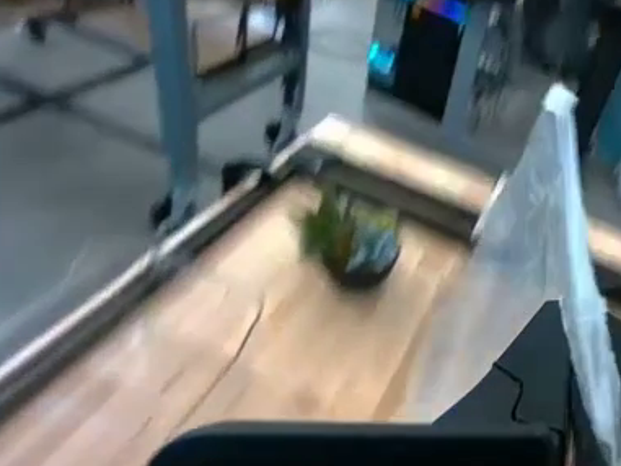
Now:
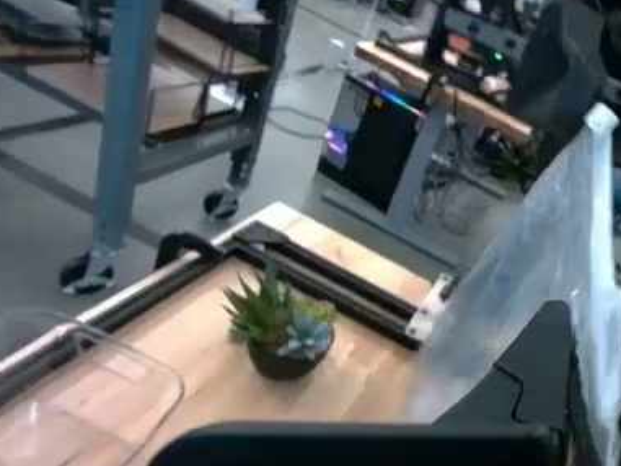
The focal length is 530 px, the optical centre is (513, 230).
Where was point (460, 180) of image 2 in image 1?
[512, 81]
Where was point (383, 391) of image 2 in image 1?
[455, 292]
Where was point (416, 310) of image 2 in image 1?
[480, 214]
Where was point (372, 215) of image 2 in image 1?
[426, 127]
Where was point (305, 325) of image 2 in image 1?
[367, 240]
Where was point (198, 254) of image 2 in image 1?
[258, 179]
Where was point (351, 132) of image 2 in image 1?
[395, 45]
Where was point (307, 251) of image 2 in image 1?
[364, 166]
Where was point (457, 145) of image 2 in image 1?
[504, 45]
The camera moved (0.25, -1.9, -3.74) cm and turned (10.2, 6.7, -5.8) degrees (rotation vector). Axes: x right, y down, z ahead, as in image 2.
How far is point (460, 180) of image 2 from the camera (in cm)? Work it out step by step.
Match in image 1: (512, 81)
Lens distortion: small
Without the rotation = (512, 81) rotated by (-10.2, -6.7, 5.8) degrees = (461, 176)
Shift in y = 176 − 180 = -4 px, too small to triangulate
Depth ≈ 315.8 cm
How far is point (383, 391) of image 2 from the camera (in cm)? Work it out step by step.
Match in image 1: (455, 292)
Lens distortion: small
Without the rotation = (455, 292) rotated by (-10.2, -6.7, 5.8) degrees = (376, 383)
Shift in y = 383 − 391 = -8 px, too small to triangulate
Depth ≈ 70.0 cm
